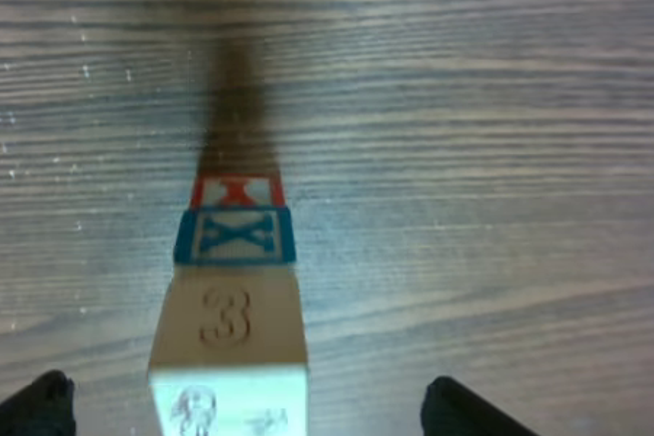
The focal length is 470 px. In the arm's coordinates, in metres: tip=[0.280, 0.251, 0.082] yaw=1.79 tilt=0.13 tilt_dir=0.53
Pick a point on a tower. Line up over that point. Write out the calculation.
Tower: pixel (233, 329)
Going straight down, the gripper lands at: (259, 399)
Error right in the picture: about -0.005 m
Error up in the picture: about 0.009 m
Picture right, in the arm's axes = (cos(yaw), sin(yaw)) = (cos(1.79), sin(1.79)) = (-0.217, 0.976)
Picture up, in the arm's axes = (-sin(yaw), cos(yaw)) = (-0.976, -0.217)
Move = error right * picture right + error up * picture up = -0.005 * (-0.217, 0.976) + 0.009 * (-0.976, -0.217) = (-0.008, -0.007) m
Target = tip + move = (0.280, 0.251) + (-0.008, -0.007) = (0.272, 0.244) m
Length of the move = sqrt((-0.008)^2 + (-0.007)^2) = 0.011 m
Lined up already (within 0.02 m)? 0.011 < 0.02, so yes
